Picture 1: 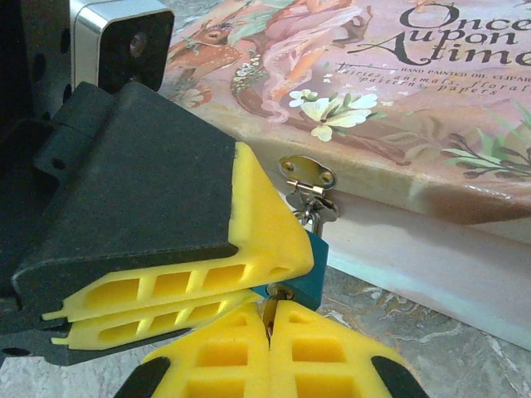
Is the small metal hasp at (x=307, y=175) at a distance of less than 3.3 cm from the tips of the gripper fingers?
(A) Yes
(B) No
B
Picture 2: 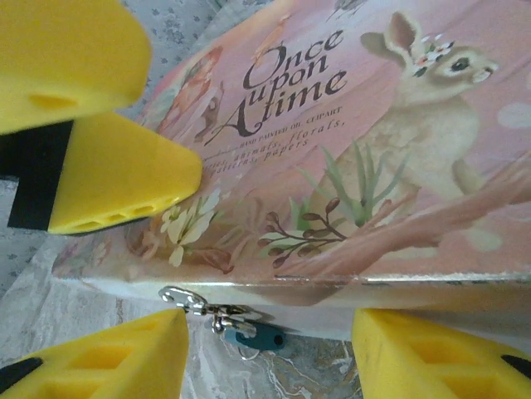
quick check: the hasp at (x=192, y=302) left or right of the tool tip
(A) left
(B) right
A
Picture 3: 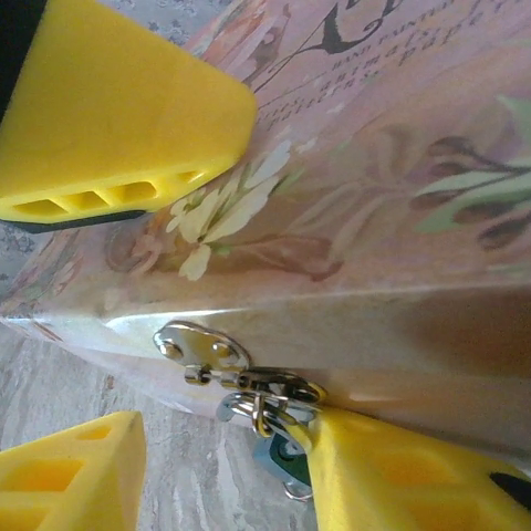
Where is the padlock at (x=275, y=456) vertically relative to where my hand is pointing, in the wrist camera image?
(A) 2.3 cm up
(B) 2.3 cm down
B
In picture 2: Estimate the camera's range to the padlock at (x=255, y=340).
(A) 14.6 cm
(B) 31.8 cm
A
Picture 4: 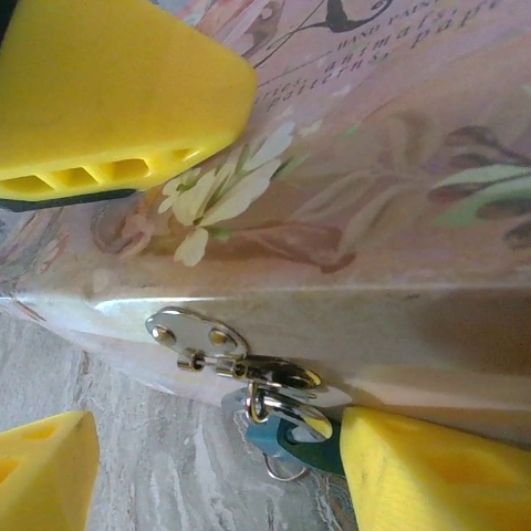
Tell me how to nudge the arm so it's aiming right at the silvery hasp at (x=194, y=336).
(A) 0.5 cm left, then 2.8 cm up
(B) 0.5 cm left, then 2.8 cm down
A
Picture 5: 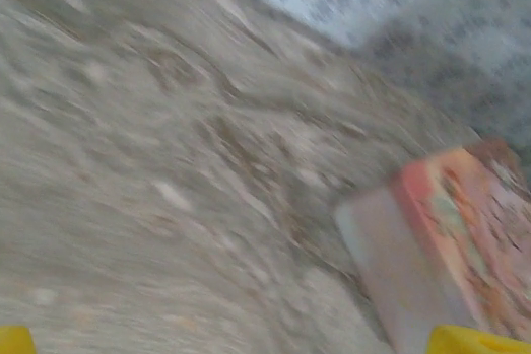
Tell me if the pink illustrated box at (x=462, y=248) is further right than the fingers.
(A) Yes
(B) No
A
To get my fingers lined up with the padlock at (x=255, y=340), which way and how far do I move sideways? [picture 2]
0.6 cm left.
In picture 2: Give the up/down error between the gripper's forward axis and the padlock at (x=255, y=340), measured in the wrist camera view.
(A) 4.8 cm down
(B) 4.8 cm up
A
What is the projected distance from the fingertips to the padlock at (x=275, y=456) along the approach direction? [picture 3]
1.3 cm.
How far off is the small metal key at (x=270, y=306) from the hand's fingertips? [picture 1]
0.7 cm.
